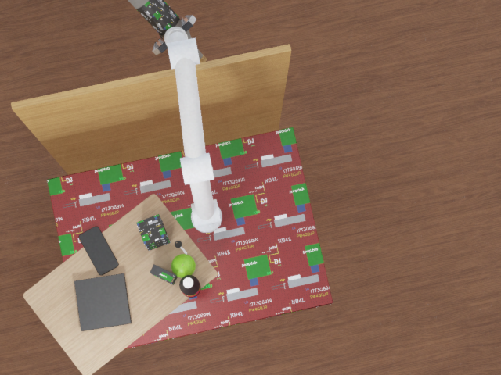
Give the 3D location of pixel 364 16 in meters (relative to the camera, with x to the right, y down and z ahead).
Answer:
(0.445, -0.668, 4.935)

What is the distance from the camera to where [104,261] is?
3898mm

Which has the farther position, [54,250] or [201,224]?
[54,250]

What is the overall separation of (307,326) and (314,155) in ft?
2.151

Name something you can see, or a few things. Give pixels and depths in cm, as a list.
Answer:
- phone [99,250]: 390.3 cm
- bottle [189,286]: 366.7 cm

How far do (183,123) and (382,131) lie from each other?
1.639 m

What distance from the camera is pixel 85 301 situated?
12.661ft

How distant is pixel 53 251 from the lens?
4790 mm

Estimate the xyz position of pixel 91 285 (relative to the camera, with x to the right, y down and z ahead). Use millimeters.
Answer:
(-487, 301, 3866)

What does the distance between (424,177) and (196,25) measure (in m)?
1.063

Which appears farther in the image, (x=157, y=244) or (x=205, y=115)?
(x=205, y=115)

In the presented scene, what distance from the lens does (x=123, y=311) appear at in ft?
12.650

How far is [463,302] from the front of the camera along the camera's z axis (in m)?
4.776

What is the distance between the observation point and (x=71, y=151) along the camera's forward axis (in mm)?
4335

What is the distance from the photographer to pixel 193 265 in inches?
151.77

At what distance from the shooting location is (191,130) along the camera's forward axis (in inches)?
132.52

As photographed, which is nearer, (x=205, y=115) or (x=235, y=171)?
(x=235, y=171)

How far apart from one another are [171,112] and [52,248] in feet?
3.313
